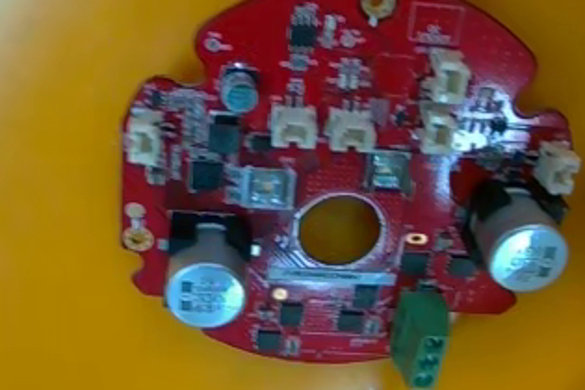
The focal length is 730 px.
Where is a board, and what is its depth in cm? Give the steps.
Pixel: (342, 173)
Edges: (123, 123), (562, 218)
Apparent span = sqrt((562 - 123)^2 + (218 - 123)^2) = 449 px
True span ≈ 8.8 cm
Depth = focal length * true span / apparent span = 730 * 8.8 / 449 = 14.3 cm
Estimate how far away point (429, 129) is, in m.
0.137
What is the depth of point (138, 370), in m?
0.173
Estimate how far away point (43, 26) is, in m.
0.147
